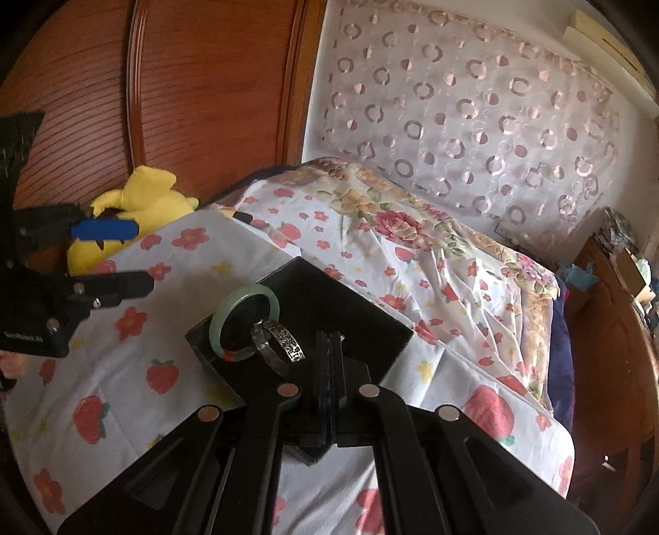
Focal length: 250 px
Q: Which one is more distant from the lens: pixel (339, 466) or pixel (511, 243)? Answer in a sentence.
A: The more distant is pixel (511, 243).
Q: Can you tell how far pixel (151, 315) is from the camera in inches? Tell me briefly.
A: Roughly 8.8 inches from the viewpoint.
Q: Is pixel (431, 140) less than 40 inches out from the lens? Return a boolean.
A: False
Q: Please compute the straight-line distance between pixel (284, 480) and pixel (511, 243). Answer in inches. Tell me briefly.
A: Around 80.4 inches, point to point.
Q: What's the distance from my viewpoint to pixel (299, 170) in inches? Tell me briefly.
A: 43.4 inches, roughly.
